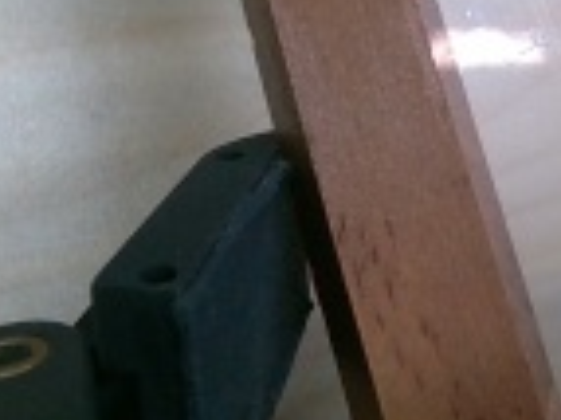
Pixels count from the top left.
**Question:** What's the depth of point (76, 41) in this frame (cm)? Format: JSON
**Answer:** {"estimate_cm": 13.4}

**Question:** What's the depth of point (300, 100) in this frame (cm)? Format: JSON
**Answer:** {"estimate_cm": 8.5}

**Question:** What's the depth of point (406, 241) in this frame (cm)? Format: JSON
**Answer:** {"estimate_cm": 8.1}

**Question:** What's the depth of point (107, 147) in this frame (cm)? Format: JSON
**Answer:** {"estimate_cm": 13.1}

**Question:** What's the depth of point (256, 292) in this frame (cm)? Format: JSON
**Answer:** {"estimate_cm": 8.1}

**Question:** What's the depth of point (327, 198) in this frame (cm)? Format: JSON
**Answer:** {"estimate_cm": 8.2}

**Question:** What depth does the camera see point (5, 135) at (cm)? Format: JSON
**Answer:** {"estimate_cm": 12.7}

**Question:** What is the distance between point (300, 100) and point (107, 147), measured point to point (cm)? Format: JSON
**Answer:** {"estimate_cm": 5.3}

